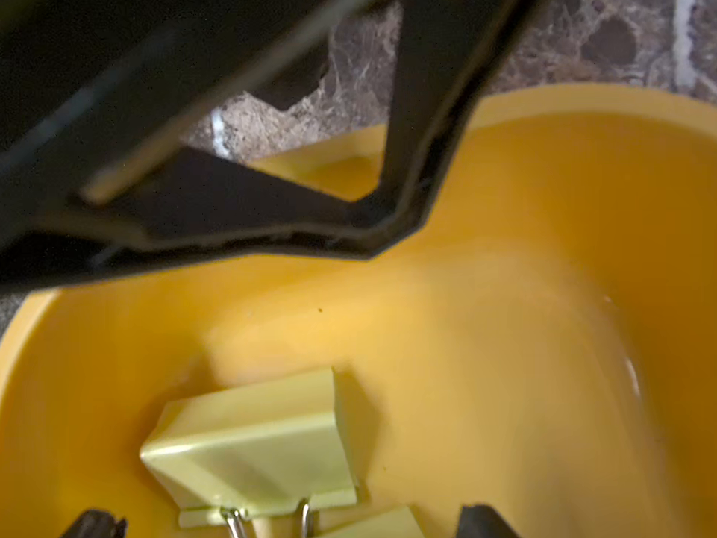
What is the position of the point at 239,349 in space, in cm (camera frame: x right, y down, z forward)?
(-3.8, 2.3, 15.2)

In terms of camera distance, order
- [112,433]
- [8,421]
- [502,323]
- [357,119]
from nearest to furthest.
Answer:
[8,421], [112,433], [502,323], [357,119]

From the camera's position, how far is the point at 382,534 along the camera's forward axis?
12.8cm

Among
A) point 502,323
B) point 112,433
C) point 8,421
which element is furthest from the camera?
point 502,323

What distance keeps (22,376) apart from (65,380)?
0.012 meters

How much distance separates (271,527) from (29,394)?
75 millimetres

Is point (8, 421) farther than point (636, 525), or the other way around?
point (636, 525)

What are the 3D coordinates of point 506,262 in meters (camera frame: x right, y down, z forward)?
(0.040, -0.002, 0.150)

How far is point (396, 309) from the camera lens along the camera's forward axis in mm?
154

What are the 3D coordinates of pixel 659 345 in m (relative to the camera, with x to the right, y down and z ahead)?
(0.075, 0.018, 0.143)

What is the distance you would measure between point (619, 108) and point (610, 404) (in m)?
0.080

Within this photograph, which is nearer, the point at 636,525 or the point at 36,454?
the point at 36,454

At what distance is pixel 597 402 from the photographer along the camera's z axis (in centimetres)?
14.7

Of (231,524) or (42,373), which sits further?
(231,524)

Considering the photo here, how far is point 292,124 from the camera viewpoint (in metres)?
0.174

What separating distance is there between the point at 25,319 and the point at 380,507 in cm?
10.2

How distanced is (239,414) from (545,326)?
8.8 centimetres

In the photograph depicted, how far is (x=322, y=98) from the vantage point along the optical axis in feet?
0.577

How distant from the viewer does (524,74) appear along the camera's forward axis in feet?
0.572

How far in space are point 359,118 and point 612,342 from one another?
98 mm

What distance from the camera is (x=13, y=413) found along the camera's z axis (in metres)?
0.091

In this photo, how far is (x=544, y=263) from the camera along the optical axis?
0.149 metres

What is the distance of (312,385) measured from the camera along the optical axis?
0.131 meters
